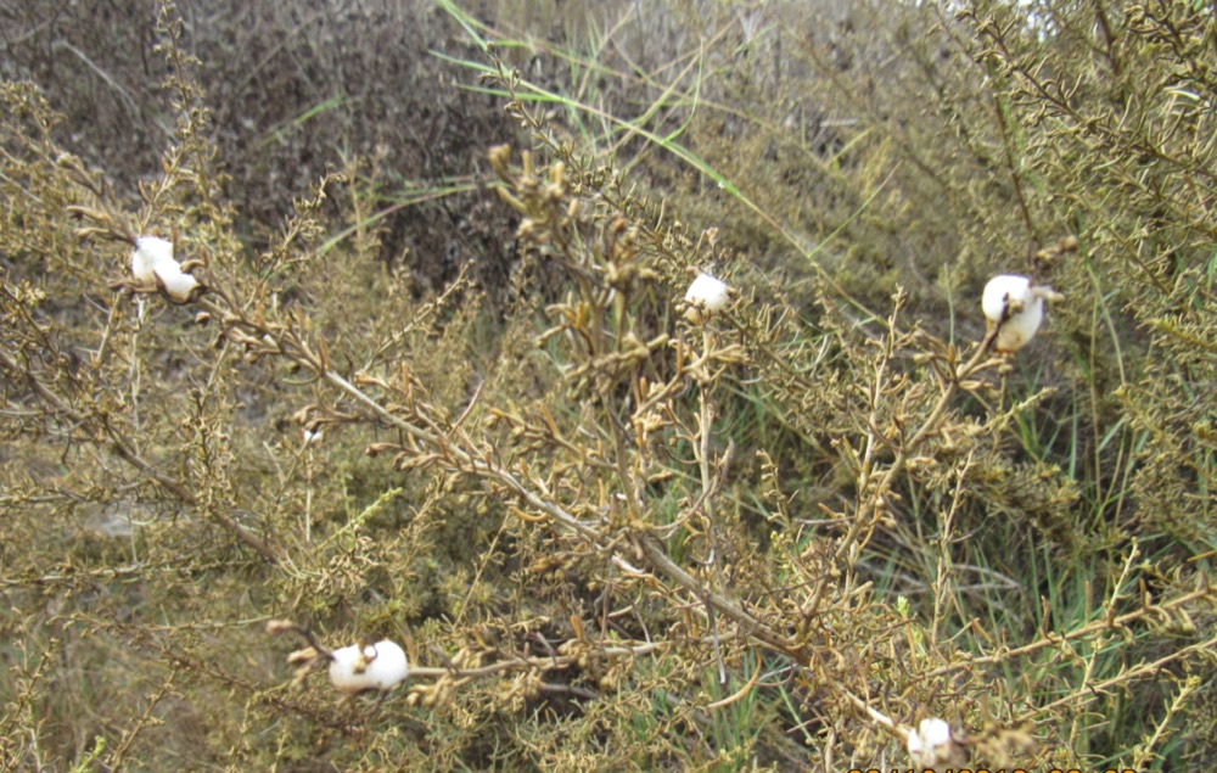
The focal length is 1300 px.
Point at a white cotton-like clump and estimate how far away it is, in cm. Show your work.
Position in the image: (368, 667)
Endpoints: (330, 672), (408, 662)
Span in the image = sqrt((408 - 330)^2 + (672 - 662)^2) = 79 px
True span ≈ 1.4 cm
Distance = focal length * true span / span in the image = 1300 * 1.4 / 79 = 23.0 cm
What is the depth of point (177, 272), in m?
0.24
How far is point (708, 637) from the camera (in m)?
0.29
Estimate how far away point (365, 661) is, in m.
0.23
